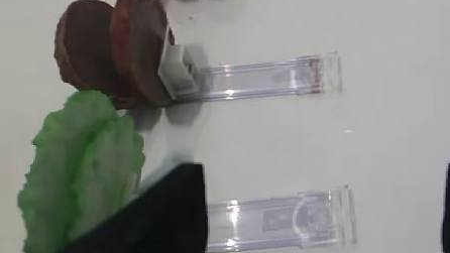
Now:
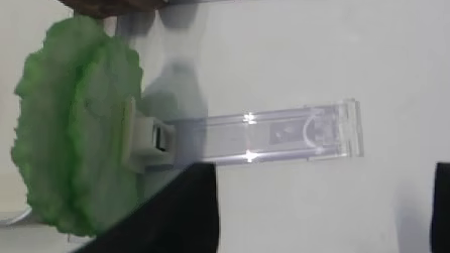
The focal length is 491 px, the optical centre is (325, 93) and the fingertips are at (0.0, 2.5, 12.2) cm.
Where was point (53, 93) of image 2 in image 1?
[65, 151]
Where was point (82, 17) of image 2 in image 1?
[99, 93]
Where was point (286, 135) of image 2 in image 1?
[279, 223]
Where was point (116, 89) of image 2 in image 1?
[121, 163]
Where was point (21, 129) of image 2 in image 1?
[32, 175]
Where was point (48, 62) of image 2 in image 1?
[66, 122]
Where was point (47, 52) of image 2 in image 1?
[66, 113]
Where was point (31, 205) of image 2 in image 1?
[26, 252]
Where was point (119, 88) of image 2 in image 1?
[123, 163]
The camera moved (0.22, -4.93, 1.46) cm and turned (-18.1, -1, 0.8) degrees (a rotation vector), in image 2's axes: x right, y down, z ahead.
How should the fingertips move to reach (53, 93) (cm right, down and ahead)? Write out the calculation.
Match in image 1: (65, 151)
Lens distortion: small
Without the rotation = (65, 151) rotated by (18.1, 1, -0.8) degrees = (73, -2)
Disparity in y = -2 - 93 = -95 px
Pixels from centre = -2 - 93 = -95 px
Depth = (focal length · move down - pixels from centre · move ahead) / disparity = (491 · (-4.93) - (-95) · 1.46) / (-95) = (-2420.63 - (-138.7)) / (-95) = -2281.93 / (-95) = 24.0 cm
Right of the camera = (x - centre x) · depth / focal length = (53 - 325) · 24.0 / 491 = -13.3 cm
Down from the camera = (y - centre y) · depth / focal length = (93 - 93) · 24.0 / 491 = 0.0 cm
Offset = (right, down, depth) - fingertips = (-13.3, 0.0, 24.0) - (0.0, 2.5, 12.2) = (-13.3, -2.5, 11.8) cm
Between the fingers? no
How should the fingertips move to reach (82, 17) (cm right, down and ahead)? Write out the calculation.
Match in image 1: (99, 93)
Lens distortion: small
Without the rotation = (99, 93) rotated by (18.1, 1, -0.8) degrees = (97, -63)
Disparity in y = -63 - 17 = -80 px
Pixels from centre = -63 - 93 = -156 px
Depth = (focal length · move down - pixels from centre · move ahead) / disparity = (491 · (-4.93) - (-156) · 1.46) / (-80) = (-2420.63 - (-227.76)) / (-80) = -2192.87 / (-80) = 27.4 cm
Right of the camera ≈ -13.4 cm
Down from the camera ≈ -4.2 cm
Offset = (right, down, depth) - fingertips = (-13.4, -4.2, 27.4) - (0.0, 2.5, 12.2) = (-13.4, -6.7, 15.2) cm
Between the fingers? no
